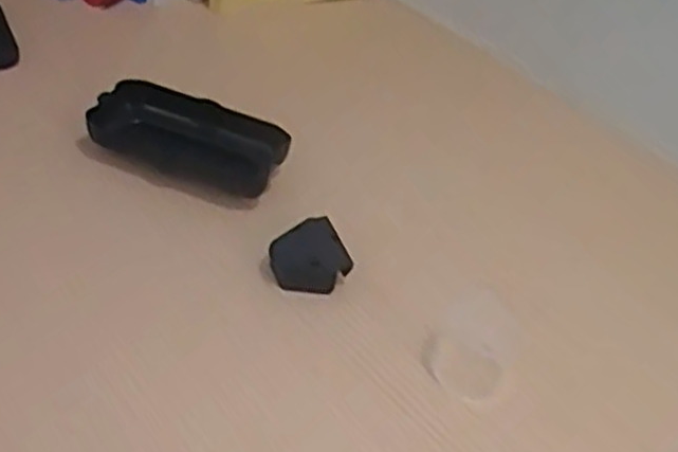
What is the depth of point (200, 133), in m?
0.444
